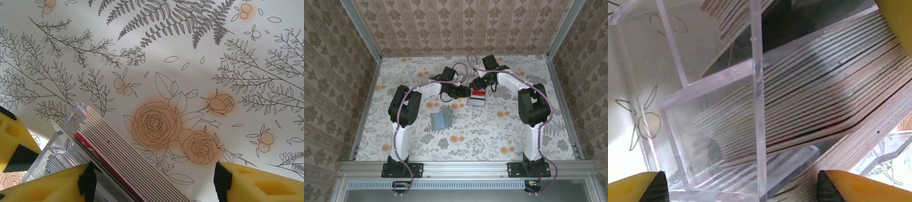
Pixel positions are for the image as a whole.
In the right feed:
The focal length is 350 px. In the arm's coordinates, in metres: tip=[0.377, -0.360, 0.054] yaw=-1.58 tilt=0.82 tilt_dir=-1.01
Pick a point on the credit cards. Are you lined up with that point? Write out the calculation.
Credit cards: pixel (820, 104)
Spot straight below the gripper: (740, 187)
Error right in the picture ≈ 0.003 m
Error up in the picture ≈ 0.025 m
Picture right, in the arm's axes = (cos(yaw), sin(yaw)) = (cos(-1.58), sin(-1.58)) = (-0.009, -1.000)
Picture up, in the arm's axes = (-sin(yaw), cos(yaw)) = (1.000, -0.009)
Move = error right × picture right + error up × picture up = 0.003 × (-0.009, -1.000) + 0.025 × (1.000, -0.009) = (0.025, -0.003) m
Goal = tip + move = (0.377, -0.360) + (0.025, -0.003) = (0.402, -0.363) m
Distance to move = √(0.025² + (-0.003)²) = 0.025 m
Lined up (within 0.02 m)? 0.025 ≥ 0.02, so no
